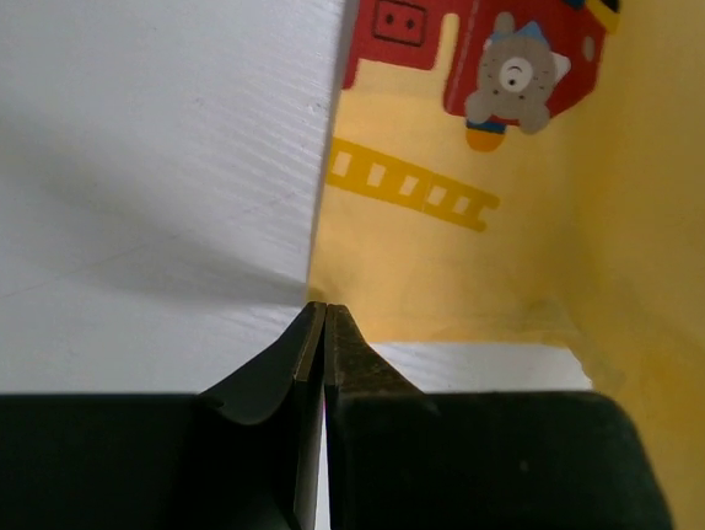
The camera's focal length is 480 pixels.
Range to pixel (x=478, y=279)? In centimeters, please. Format: JSON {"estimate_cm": 16.3}
From where the camera stands, is pixel (x=301, y=213) or pixel (x=478, y=301) closer? Format: JSON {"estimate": "pixel (x=301, y=213)"}
If I'm looking through this camera, how far away is pixel (x=49, y=92)? In centimeters, please. Format: JSON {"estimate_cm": 10.9}
Camera-to-pixel (x=362, y=351) range? In centimeters, please. Format: JSON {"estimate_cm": 10.2}
Which is further off, pixel (x=247, y=7) or pixel (x=284, y=524)? Format: JSON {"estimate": "pixel (x=247, y=7)"}
